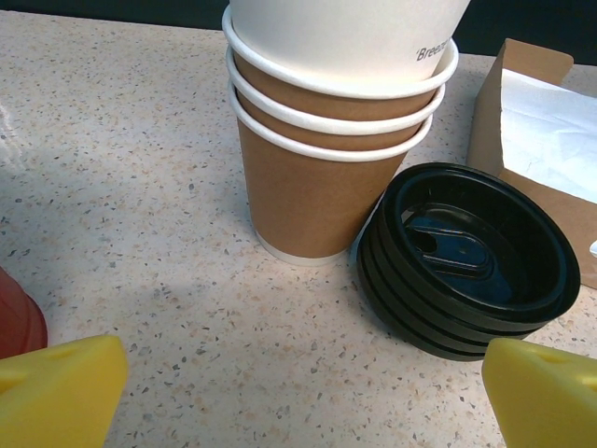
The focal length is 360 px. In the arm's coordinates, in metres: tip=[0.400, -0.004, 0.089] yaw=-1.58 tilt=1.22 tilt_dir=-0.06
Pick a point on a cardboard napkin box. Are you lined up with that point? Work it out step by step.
Cardboard napkin box: pixel (536, 121)
Spot straight below the gripper: (278, 432)
Error right in the picture ≈ 0.188 m
Error up in the picture ≈ 0.215 m
Picture right, in the arm's axes = (cos(yaw), sin(yaw)) = (cos(-1.58), sin(-1.58)) = (-0.009, -1.000)
Picture up, in the arm's axes = (-sin(yaw), cos(yaw)) = (1.000, -0.009)
Move = error right * picture right + error up * picture up = 0.188 * (-0.009, -1.000) + 0.215 * (1.000, -0.009) = (0.213, -0.190) m
Target = tip + move = (0.400, -0.004) + (0.213, -0.190) = (0.613, -0.194) m
Distance to move = sqrt(0.213^2 + (-0.190)^2) = 0.285 m
Lined up (within 0.02 m)? 0.285 >= 0.02, so no
